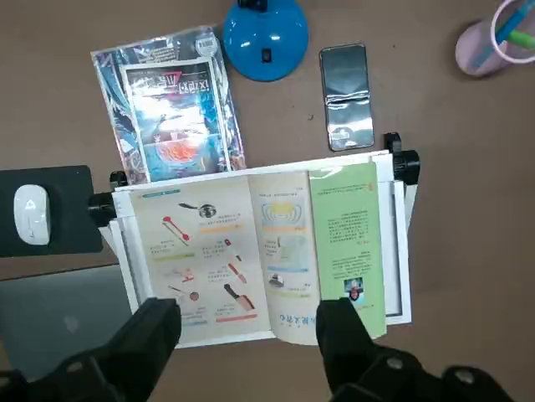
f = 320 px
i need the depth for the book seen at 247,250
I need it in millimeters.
about 464 mm
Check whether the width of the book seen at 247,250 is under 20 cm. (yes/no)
no
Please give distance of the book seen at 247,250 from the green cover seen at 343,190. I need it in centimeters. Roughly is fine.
about 16 cm
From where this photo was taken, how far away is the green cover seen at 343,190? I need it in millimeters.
about 405 mm
